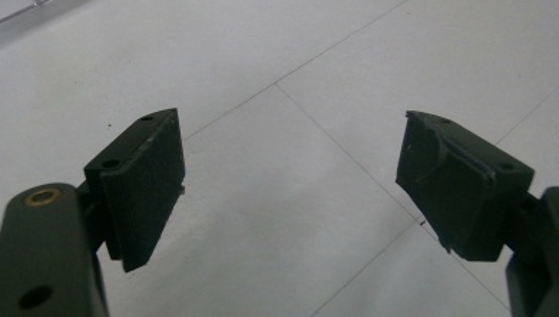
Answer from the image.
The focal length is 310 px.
[request] Compute the depth of the spot at (231, 278) in camera coordinates.
A. 11.9 centimeters B. 41.7 centimeters C. 22.3 centimeters
[reply] A
[request] How far back from the lens is the spot at (224, 131)?
A. 3.3 centimeters B. 31.9 centimeters C. 7.0 centimeters D. 15.0 centimeters
[reply] D
[request] Which is nearer in depth, the spot at (489, 7) or the spot at (551, 102)?
A. the spot at (551, 102) B. the spot at (489, 7)
[reply] A
[request] distance from camera to the spot at (48, 72)?
A. 3.7 centimeters B. 7.9 centimeters C. 16.7 centimeters D. 1.8 centimeters
[reply] C
[request] how far away is the spot at (255, 69) from the camera in this shot
A. 7.6 centimeters B. 11.3 centimeters C. 16.7 centimeters
[reply] C
[request] Could you estimate how far the spot at (423, 83) is from the camera?
A. 16.1 centimeters B. 11.0 centimeters
[reply] A
[request] Estimate, in the real 3D scene, the distance from the spot at (489, 7) to the spot at (224, 131).
A. 17.3 centimeters B. 9.7 centimeters C. 30.7 centimeters
[reply] A
